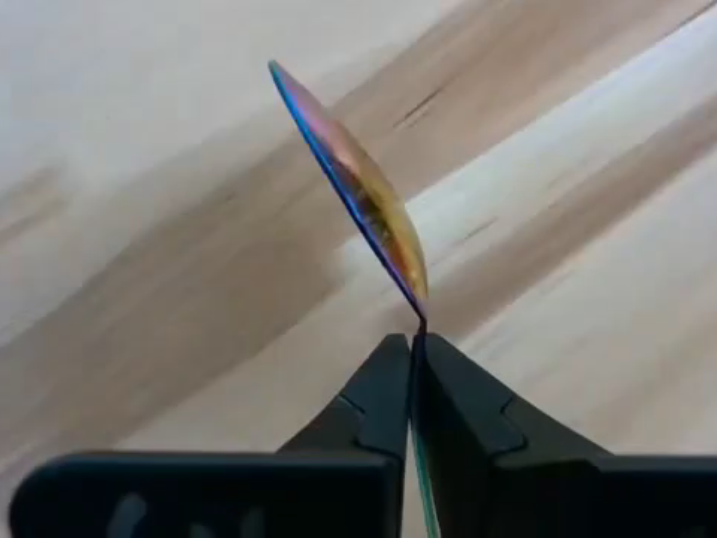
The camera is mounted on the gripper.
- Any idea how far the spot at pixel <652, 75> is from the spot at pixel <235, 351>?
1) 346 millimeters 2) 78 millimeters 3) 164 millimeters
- 3) 164 millimeters
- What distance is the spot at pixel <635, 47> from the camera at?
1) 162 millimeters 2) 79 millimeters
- 1) 162 millimeters
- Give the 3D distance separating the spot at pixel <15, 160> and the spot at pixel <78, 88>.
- 23 millimeters
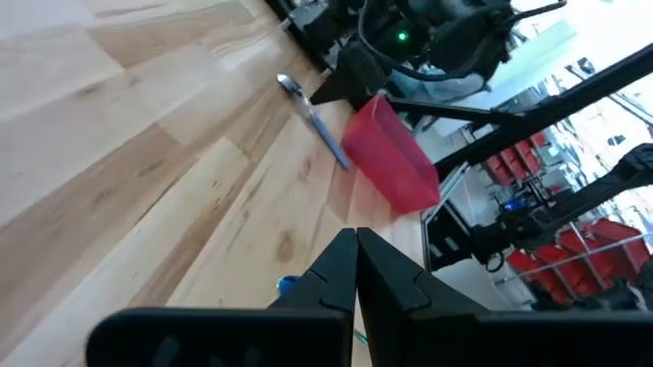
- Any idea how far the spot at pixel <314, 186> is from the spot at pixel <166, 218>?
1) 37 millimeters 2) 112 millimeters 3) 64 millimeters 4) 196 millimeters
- 4) 196 millimeters
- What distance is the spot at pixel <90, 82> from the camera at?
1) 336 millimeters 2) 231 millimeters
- 2) 231 millimeters
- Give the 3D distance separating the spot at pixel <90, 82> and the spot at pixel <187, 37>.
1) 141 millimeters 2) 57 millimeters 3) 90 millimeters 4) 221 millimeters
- 1) 141 millimeters
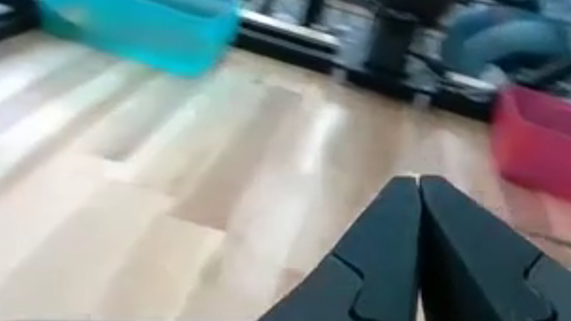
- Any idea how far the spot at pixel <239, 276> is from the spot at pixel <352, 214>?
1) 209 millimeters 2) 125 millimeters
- 2) 125 millimeters
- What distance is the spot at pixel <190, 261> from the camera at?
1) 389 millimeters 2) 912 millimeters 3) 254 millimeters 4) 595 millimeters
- 1) 389 millimeters
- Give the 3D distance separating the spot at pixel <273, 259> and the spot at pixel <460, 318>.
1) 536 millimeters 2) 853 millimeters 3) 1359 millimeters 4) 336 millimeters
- 4) 336 millimeters
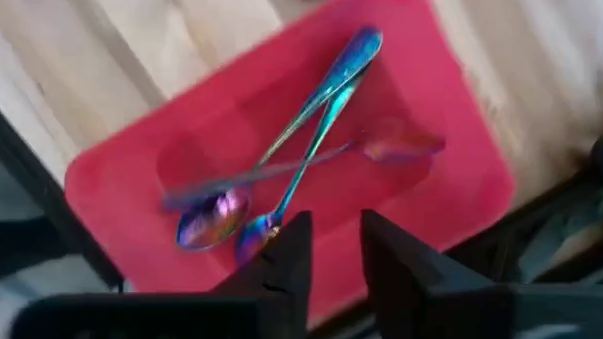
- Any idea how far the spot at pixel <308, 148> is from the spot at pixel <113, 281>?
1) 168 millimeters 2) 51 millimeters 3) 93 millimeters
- 1) 168 millimeters
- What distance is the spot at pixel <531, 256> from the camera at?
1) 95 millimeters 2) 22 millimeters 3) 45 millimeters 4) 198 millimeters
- 4) 198 millimeters
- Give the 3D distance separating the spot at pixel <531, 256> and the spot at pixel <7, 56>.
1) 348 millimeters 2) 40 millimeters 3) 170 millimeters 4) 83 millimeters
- 1) 348 millimeters
